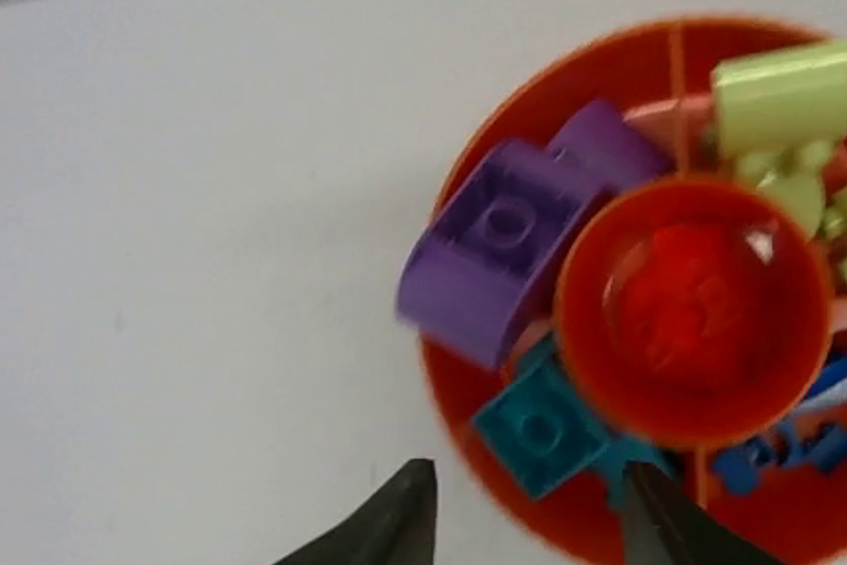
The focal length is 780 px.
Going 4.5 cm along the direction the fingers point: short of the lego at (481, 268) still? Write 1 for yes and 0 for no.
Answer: 1
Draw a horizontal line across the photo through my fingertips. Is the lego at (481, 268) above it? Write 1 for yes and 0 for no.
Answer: 1.
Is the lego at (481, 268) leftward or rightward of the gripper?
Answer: Pretty sure it's left.
